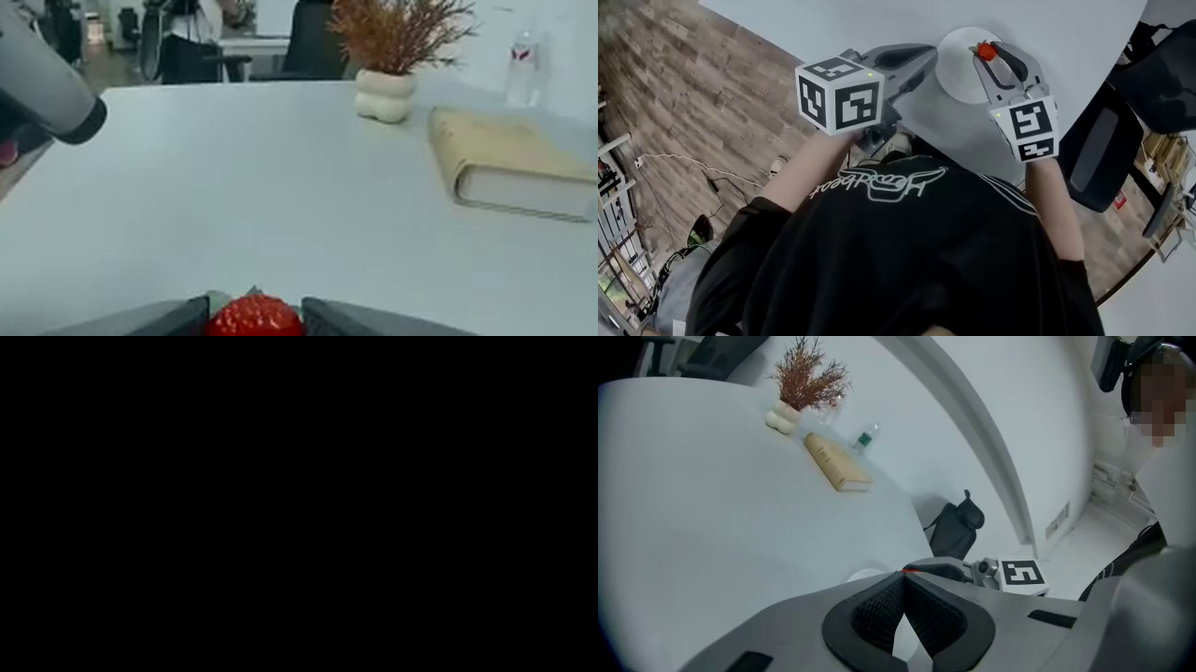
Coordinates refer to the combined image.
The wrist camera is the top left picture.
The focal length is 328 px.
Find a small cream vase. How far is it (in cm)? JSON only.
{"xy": [385, 99], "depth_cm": 52.0}
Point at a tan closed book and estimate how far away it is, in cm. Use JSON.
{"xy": [514, 166], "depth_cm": 27.2}
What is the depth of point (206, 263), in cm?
22.7
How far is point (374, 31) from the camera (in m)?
0.48
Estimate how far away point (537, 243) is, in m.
0.23
